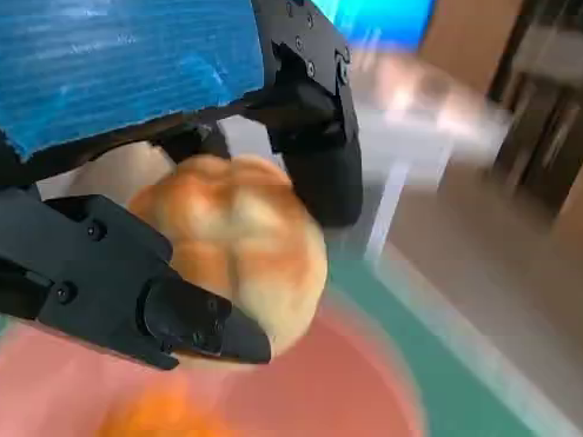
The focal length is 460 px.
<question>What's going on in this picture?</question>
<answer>A black robotic gripper with a blue-covered part is holding a golden-brown bun above a pinkish bowl, with a blurry room behind.</answer>
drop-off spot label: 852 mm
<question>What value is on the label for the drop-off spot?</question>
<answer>852 mm</answer>
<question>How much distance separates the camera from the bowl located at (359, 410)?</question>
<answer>~23.7 cm</answer>
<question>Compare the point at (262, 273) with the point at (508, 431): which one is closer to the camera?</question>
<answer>the point at (262, 273)</answer>
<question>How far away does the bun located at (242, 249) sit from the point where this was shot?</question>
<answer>~12.9 cm</answer>
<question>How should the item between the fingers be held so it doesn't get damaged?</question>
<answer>Gently, without squeezing it hard.</answer>
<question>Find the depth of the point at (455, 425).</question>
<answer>~32.1 cm</answer>
